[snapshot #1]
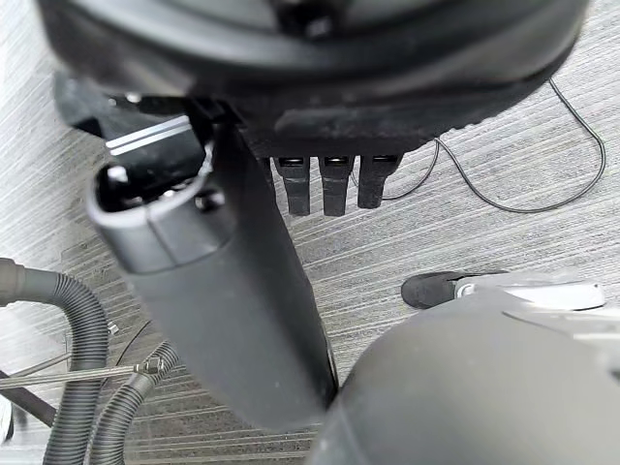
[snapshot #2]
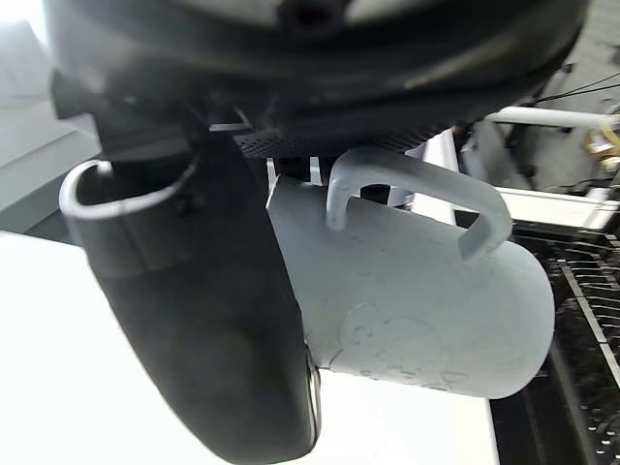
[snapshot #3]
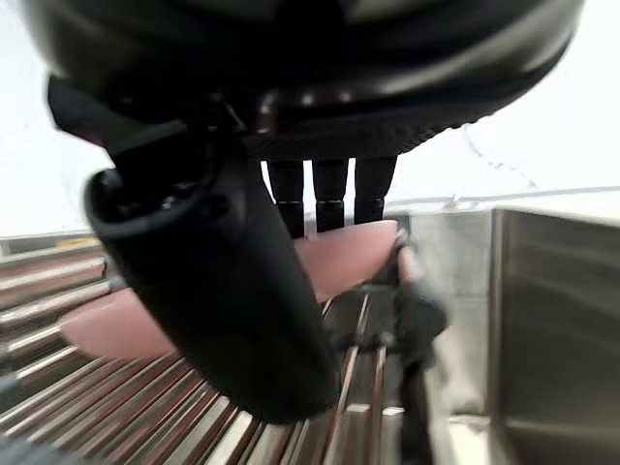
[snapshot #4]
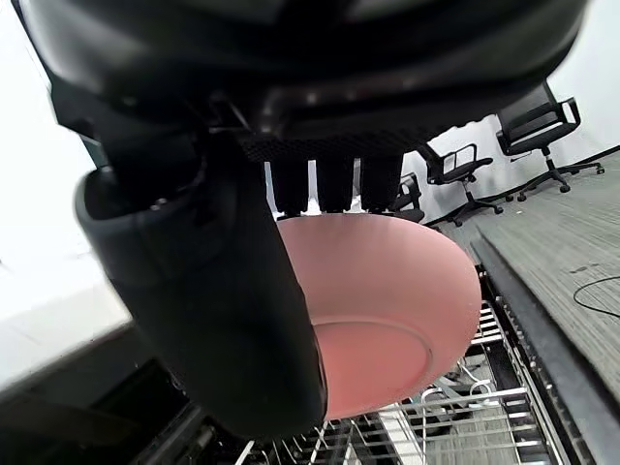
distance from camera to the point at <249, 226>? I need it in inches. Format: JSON {"value_in": 2.2}
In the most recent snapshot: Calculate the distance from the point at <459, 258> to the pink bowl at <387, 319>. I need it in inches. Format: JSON {"value_in": 1.5}
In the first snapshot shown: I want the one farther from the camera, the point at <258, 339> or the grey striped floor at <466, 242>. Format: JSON {"value": "grey striped floor at <466, 242>"}
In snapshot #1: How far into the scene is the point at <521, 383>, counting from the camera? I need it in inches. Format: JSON {"value_in": 3.6}
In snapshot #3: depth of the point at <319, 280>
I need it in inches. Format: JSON {"value_in": 4.0}
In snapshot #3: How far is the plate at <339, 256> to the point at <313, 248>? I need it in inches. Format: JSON {"value_in": 0.4}
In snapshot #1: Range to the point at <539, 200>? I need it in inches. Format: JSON {"value_in": 20.0}
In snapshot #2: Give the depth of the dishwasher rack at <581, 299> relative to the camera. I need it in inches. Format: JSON {"value_in": 18.7}
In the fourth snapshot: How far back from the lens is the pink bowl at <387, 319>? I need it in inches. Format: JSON {"value_in": 4.1}
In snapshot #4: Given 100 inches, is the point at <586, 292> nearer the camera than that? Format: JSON {"value": true}
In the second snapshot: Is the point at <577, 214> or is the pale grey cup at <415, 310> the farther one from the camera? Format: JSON {"value": "point at <577, 214>"}
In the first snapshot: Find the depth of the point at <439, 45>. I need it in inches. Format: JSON {"value_in": 1.7}
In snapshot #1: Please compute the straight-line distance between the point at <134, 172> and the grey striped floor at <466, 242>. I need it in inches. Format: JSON {"value_in": 23.2}
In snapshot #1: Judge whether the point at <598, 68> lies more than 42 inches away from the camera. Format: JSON {"value": false}
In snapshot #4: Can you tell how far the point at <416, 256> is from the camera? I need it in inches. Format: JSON {"value_in": 4.1}
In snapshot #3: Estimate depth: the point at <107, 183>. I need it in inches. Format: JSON {"value_in": 2.1}
